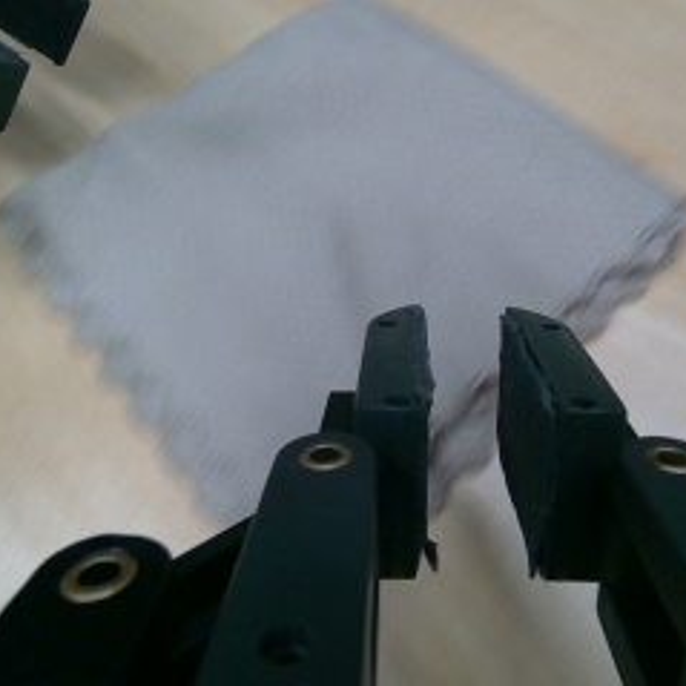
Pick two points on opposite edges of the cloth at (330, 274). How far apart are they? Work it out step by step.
True size ~ 14.0 cm
Edge pixels: (139, 416), (554, 109)
Size in pixels = sqrt((554 - 139)**2 + (416 - 109)**2) = 516 px
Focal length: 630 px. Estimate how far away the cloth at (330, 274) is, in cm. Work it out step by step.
Distance from the camera = focal length * true size / size in pixels = 630 * 14.0 / 516 = 17.1 cm
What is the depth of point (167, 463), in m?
0.134
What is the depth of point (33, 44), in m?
0.167
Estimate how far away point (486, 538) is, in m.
0.123
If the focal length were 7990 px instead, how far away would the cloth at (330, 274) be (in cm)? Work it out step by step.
Distance from the camera = focal length * true size / size in pixels = 7990 * 14.0 / 516 = 216.8 cm
